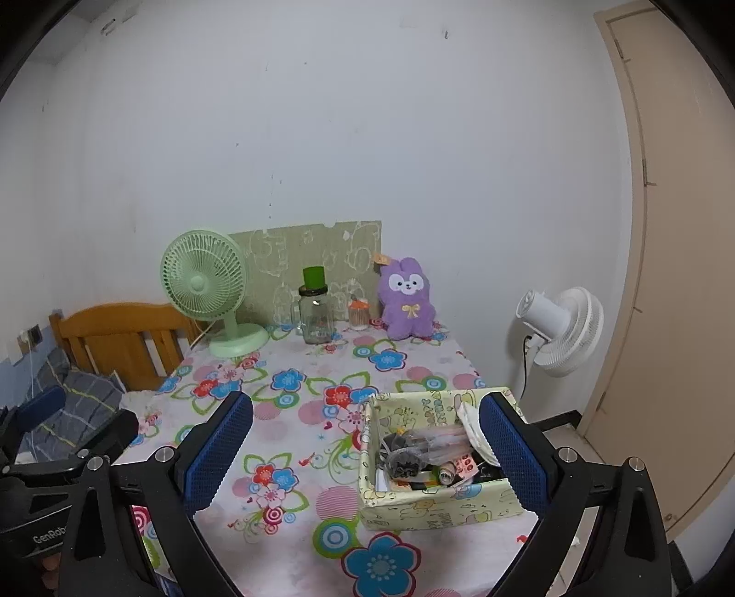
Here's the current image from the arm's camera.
point [339, 363] depth estimate (mm)	608
line length point [210, 490] to point [400, 472] (mm)	239
point [287, 358] z distance from camera (mm)	633
distance from point [584, 382] to point [430, 192] (mm)	1125
point [400, 472] or point [372, 265] nearer camera	point [400, 472]
